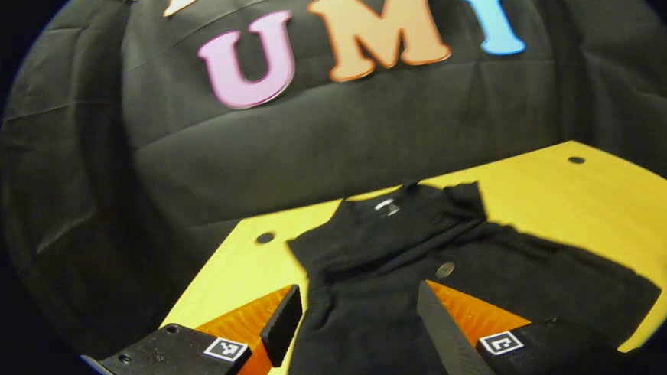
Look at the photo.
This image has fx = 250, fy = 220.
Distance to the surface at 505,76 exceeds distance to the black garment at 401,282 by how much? roughly 212 mm
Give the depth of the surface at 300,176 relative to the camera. roughly 677 mm
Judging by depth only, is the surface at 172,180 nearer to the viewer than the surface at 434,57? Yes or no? no
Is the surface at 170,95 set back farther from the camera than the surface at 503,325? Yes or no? yes
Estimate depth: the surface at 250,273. roughly 409 mm
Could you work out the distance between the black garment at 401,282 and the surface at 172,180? roughly 789 mm
